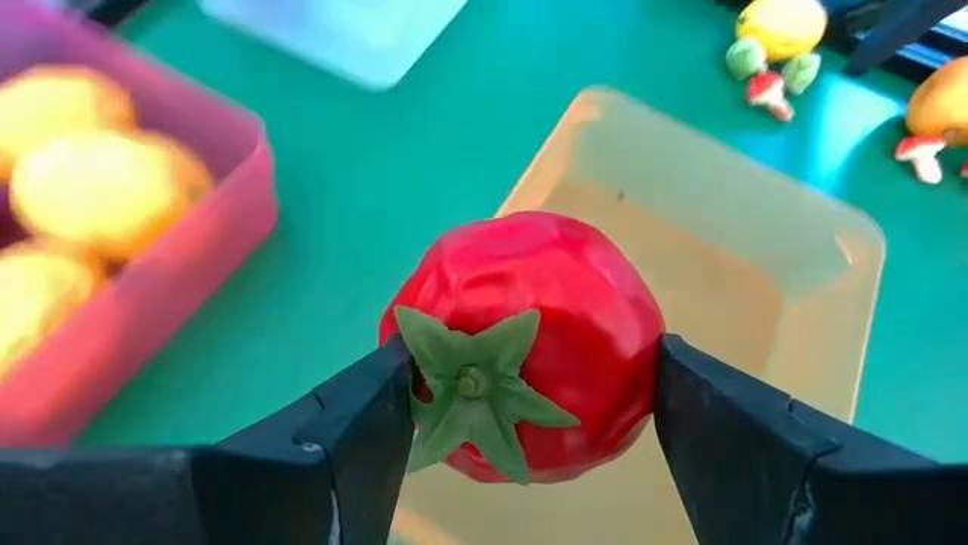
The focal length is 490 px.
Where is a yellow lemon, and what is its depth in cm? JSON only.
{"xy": [772, 28], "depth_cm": 38.5}
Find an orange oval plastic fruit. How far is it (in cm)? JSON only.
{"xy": [106, 188], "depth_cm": 23.1}
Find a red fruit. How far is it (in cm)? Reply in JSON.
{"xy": [525, 317], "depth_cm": 9.4}
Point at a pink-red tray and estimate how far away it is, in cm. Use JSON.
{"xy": [58, 386], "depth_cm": 20.8}
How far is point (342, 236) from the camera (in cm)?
30.4
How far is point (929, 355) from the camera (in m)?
0.312
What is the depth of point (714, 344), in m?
0.299
